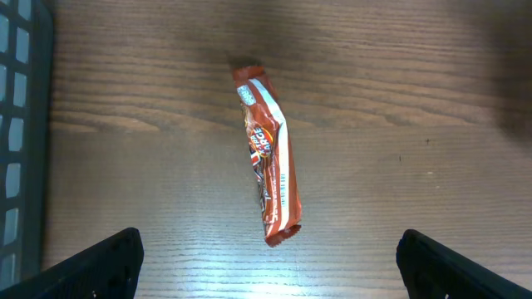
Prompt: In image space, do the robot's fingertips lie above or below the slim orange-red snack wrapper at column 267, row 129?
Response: below

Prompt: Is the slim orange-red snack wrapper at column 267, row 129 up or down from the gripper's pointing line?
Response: down

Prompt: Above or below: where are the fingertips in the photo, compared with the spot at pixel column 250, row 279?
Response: above

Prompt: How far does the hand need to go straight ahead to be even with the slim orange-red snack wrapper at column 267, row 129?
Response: 16.9 cm

